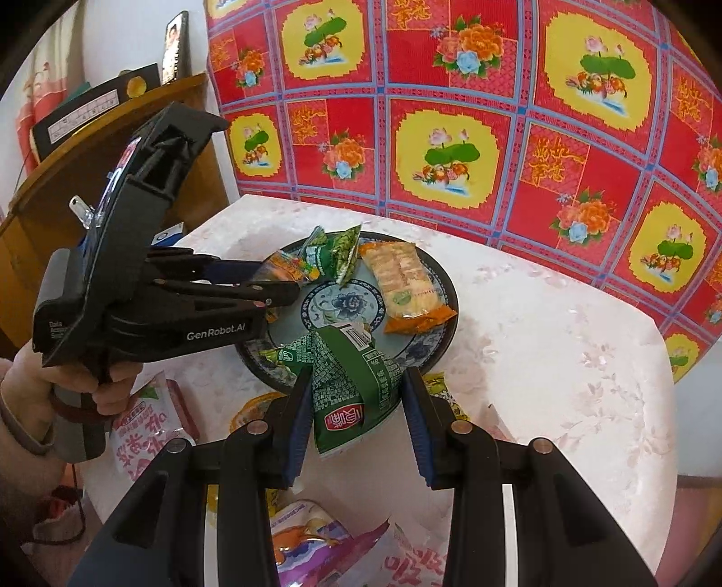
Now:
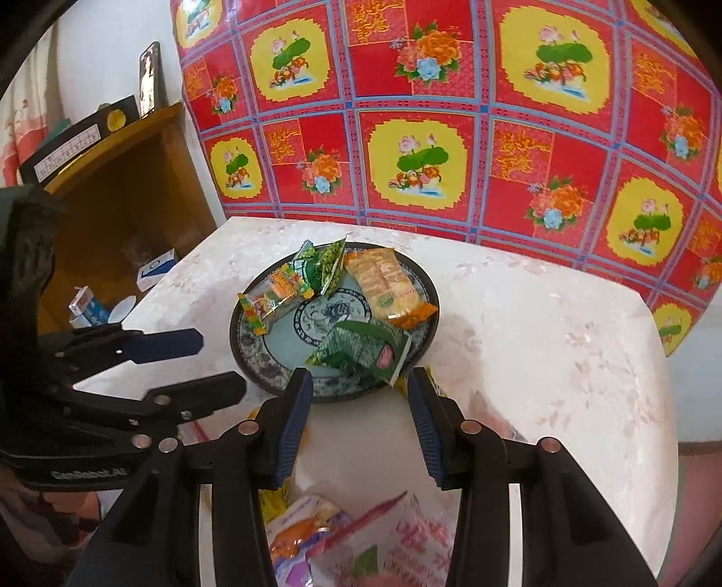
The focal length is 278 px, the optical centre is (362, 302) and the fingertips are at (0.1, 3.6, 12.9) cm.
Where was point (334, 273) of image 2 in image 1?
[350, 262]
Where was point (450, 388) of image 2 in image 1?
[462, 398]
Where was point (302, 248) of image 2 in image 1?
[312, 233]
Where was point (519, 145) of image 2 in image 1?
[553, 152]
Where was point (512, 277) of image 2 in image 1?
[532, 287]
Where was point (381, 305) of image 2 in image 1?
[397, 302]
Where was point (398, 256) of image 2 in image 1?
[419, 252]
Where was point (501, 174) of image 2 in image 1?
[531, 180]
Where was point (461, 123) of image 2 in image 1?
[497, 122]
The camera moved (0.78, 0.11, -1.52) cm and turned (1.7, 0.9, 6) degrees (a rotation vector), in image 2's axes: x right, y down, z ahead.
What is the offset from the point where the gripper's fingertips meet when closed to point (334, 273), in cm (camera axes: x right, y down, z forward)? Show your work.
In image 1: (350, 262)
Lens distortion: small
With the camera's turn undone = (350, 262) rotated by (-1.7, -0.9, -6) degrees = (342, 272)
Parallax in x = 342 - 334 = 8 px, too small to triangulate
Depth by eye ≈ 24.1 cm
Right of the camera = (x - centre x) · depth / focal length = (334 - 362) · 24.1 / 278 = -2.4 cm
Down from the camera = (y - centre y) · depth / focal length = (273 - 302) · 24.1 / 278 = -2.5 cm
From the fingertips = (right, down, depth) - fingertips = (-2.4, -2.5, 24.1) - (0.1, 3.6, 12.9) = (-2.5, -6.1, 11.2) cm
Between the fingers? no
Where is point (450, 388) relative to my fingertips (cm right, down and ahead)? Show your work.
In image 1: (462, 398)
Lens distortion: too large to triangulate
Depth by eye ≈ 18.3 cm
Right of the camera ≈ 6.2 cm
Down from the camera ≈ 6.1 cm
From the fingertips = (right, down, depth) - fingertips = (6.2, 6.1, 18.3) - (0.1, 3.6, 12.9) = (6.1, 2.5, 5.4) cm
Between the fingers? no
